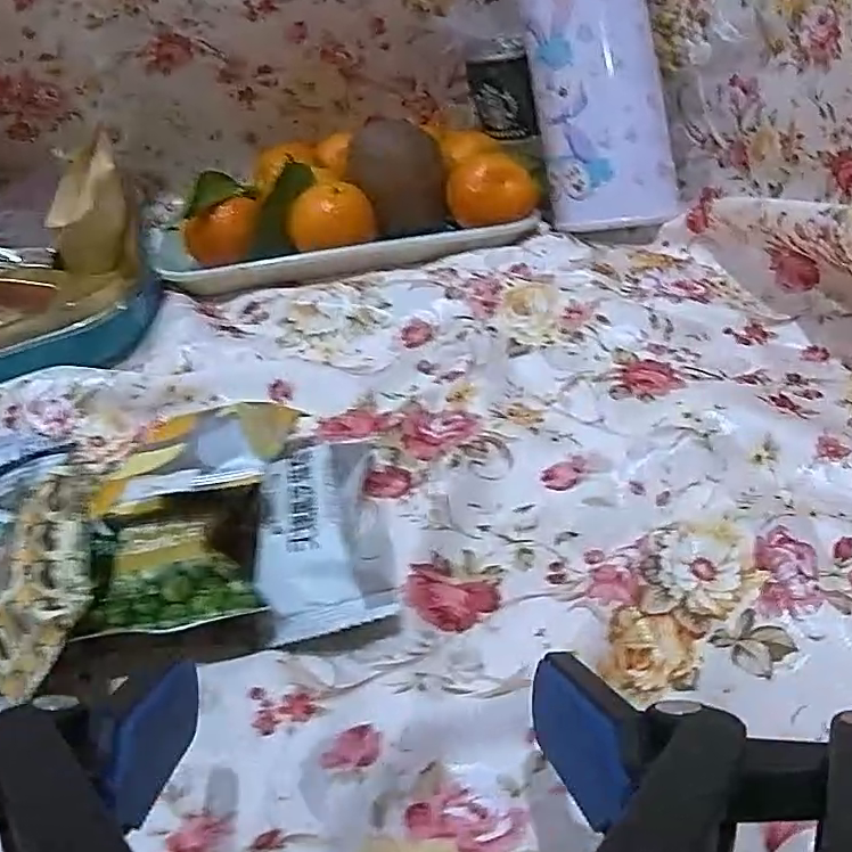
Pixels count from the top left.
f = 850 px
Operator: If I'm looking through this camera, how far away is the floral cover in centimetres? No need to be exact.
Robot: 25 cm.
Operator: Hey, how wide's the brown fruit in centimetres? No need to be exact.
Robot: 4 cm.
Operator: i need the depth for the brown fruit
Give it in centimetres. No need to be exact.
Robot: 40 cm.
